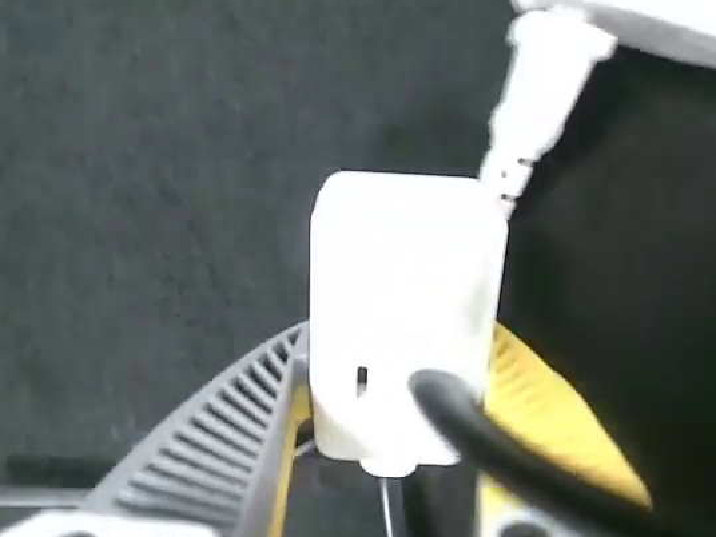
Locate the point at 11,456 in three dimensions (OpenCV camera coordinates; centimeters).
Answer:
(-7.1, 3.8, 12.7)

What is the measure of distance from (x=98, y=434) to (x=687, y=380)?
11.6cm

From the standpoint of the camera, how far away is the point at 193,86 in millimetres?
114

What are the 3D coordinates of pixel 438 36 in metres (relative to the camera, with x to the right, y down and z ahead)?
(0.015, -0.042, 0.110)

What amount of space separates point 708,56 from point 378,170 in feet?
0.19

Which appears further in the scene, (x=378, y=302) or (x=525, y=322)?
(x=525, y=322)

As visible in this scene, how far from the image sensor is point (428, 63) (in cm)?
11.0

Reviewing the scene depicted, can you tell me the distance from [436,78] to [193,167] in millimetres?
49

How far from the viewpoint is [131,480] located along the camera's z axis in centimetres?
8.5

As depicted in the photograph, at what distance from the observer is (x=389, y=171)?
0.376 ft

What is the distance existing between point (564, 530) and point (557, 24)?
7.6 cm

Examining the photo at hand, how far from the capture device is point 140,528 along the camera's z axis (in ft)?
0.24

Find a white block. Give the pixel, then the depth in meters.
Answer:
[408,266], 0.094 meters

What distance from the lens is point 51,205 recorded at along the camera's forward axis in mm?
119

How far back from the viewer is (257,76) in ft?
0.37

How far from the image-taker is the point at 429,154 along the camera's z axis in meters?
0.11

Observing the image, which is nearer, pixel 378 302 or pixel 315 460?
pixel 378 302
